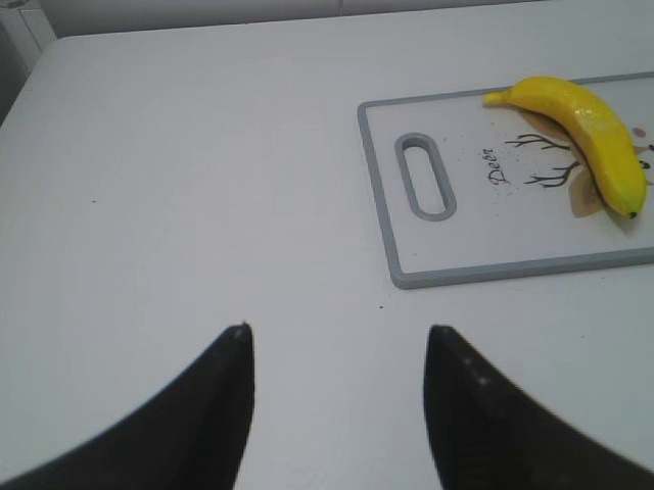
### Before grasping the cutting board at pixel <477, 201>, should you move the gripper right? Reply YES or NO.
YES

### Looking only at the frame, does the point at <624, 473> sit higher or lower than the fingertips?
lower

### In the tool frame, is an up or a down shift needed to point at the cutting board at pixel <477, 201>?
down

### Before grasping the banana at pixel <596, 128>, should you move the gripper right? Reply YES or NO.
YES

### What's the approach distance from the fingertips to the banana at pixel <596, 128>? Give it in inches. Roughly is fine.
around 14 inches

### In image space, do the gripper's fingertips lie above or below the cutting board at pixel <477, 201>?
below

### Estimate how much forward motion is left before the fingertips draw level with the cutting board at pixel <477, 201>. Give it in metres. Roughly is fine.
around 0.32 metres

